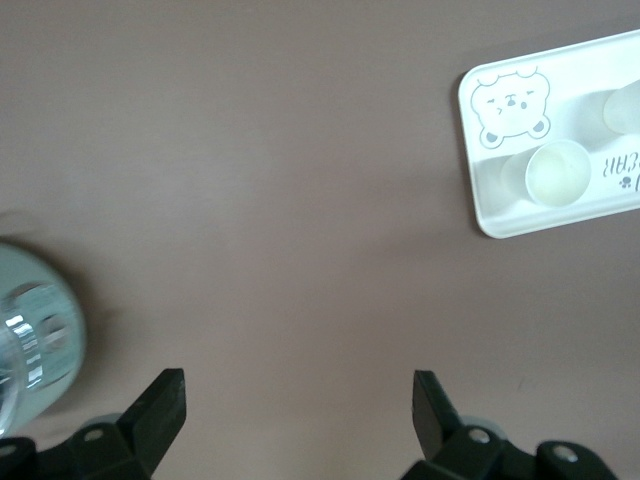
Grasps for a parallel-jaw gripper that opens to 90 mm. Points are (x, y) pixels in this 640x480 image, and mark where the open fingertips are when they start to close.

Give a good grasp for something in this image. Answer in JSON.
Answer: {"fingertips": [[538, 211], [543, 136]]}

